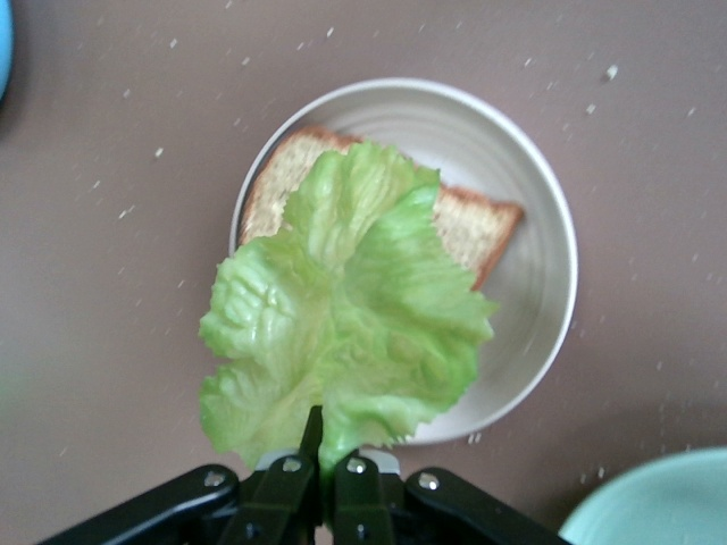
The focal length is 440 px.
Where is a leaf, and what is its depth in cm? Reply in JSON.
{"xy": [353, 308], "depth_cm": 16.3}
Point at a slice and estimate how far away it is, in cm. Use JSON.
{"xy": [477, 227], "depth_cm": 21.9}
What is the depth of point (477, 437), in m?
0.260
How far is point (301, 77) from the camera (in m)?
0.268
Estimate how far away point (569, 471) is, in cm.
24.1
